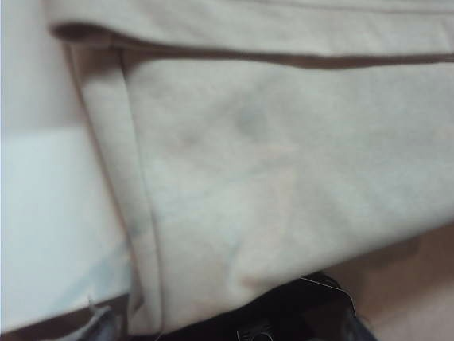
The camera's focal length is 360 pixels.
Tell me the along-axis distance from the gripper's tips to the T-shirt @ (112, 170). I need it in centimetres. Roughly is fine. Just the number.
4
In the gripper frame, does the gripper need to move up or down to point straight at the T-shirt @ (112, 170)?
up
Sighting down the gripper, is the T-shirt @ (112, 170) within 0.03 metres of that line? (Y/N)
N.
